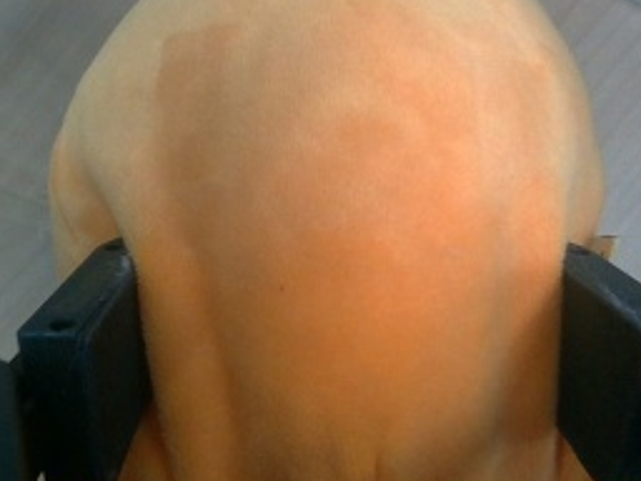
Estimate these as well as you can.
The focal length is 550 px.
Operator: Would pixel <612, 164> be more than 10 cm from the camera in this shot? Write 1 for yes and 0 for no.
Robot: 1
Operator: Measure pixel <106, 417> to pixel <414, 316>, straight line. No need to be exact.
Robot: The Euclidean distance from pixel <106, 417> to pixel <414, 316> measures 5 cm.
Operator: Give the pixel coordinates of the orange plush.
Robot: <321, 224>
